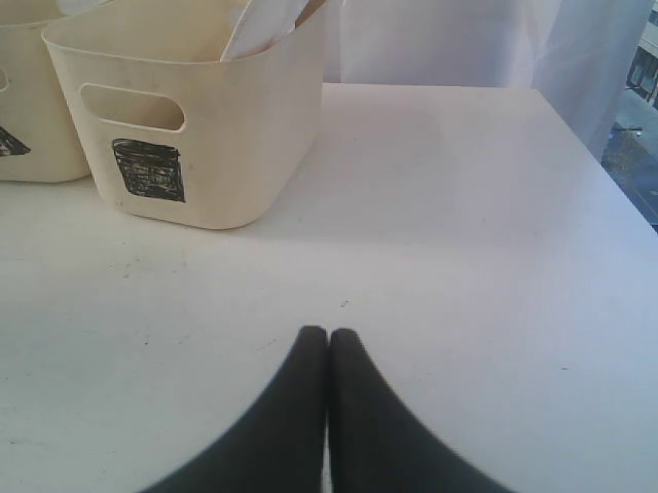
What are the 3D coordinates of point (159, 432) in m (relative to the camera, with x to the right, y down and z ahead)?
(-0.085, 0.106, 0.260)

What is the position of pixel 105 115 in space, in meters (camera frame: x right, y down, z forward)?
(-0.161, -0.080, 0.369)

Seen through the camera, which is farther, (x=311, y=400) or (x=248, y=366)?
(x=248, y=366)

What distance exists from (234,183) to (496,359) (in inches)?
8.49

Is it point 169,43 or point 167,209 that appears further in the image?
point 169,43

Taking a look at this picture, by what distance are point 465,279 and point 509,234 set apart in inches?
2.93

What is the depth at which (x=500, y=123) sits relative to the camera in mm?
592

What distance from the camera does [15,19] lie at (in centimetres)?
53.0

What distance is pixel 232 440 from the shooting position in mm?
71

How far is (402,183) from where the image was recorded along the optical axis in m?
0.48

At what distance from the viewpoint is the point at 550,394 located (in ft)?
0.92

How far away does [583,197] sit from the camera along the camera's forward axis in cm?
45.6

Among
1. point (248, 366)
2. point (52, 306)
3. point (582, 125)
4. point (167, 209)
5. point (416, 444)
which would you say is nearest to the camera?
point (416, 444)

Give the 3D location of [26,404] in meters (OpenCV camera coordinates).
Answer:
(-0.162, 0.096, 0.275)

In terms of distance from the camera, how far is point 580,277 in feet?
1.19

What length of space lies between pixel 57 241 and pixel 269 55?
221 mm

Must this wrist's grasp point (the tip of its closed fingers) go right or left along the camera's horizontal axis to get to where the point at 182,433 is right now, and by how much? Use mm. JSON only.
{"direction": "left", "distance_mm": 73}

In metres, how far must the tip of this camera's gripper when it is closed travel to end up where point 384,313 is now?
0.22

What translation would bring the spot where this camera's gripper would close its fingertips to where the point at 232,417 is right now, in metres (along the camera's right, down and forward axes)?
(-0.049, 0.069, 0.147)

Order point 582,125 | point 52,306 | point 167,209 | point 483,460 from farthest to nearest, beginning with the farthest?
point 582,125 > point 167,209 > point 52,306 > point 483,460

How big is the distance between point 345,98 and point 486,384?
0.46 m

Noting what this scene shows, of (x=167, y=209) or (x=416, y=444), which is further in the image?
(x=167, y=209)

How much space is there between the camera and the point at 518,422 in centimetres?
26.5

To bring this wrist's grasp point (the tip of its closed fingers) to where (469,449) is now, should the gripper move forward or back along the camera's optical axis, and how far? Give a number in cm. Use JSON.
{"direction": "forward", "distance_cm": 13.2}

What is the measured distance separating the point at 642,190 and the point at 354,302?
2.02 meters

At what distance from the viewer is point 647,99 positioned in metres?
2.59

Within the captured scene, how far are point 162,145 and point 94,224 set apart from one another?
0.11 metres
